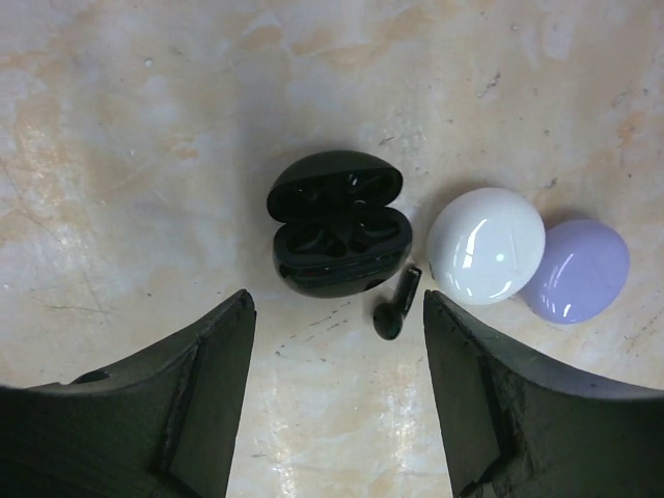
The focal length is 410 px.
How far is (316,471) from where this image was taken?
0.679ft

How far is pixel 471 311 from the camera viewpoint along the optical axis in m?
0.192

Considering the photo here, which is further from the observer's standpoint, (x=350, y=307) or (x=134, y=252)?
(x=350, y=307)

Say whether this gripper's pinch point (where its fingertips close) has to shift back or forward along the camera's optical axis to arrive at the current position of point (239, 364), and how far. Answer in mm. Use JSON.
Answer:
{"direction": "back", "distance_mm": 23}

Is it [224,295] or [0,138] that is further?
[224,295]

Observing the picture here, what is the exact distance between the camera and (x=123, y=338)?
0.158 metres

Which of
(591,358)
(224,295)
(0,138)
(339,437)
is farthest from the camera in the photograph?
(591,358)

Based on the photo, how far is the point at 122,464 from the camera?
0.204 ft

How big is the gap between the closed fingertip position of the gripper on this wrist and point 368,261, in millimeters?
21

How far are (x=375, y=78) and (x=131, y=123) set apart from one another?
8.4cm

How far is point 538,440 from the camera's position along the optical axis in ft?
0.205

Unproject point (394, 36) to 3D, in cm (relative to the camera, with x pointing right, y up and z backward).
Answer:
(2.0, 7.4, -14.1)

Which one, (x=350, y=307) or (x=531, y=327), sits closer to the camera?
(x=350, y=307)

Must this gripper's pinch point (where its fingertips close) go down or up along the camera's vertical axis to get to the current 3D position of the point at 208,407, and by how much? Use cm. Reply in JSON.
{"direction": "down", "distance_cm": 1.9}

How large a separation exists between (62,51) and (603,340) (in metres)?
0.272

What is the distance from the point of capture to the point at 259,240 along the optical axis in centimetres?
15.6

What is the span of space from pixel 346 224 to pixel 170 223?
0.209 ft

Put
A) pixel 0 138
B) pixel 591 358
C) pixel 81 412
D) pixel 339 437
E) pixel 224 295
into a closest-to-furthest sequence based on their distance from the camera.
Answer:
pixel 81 412 → pixel 0 138 → pixel 224 295 → pixel 339 437 → pixel 591 358

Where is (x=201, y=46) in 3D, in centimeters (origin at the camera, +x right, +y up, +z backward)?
(-4.3, 6.5, -12.9)

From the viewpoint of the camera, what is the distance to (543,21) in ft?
0.492

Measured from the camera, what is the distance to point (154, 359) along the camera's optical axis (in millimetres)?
86

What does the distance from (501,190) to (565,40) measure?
6.2 cm

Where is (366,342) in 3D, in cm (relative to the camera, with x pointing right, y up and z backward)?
(1.3, -4.2, -18.5)

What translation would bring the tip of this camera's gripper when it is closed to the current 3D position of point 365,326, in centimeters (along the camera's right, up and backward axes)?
(1.2, -1.5, -3.2)

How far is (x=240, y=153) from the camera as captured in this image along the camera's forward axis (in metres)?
0.143

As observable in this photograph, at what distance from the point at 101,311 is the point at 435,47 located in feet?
0.517

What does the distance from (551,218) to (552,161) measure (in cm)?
2.6
